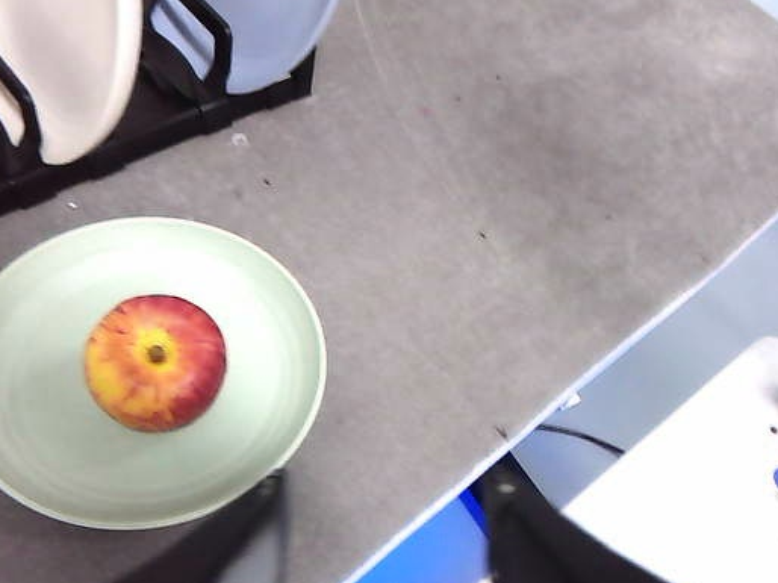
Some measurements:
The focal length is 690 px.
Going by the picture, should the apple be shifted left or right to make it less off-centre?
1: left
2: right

2

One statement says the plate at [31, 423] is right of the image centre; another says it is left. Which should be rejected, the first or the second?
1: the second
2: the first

2

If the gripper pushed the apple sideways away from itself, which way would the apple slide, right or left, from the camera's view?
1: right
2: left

2

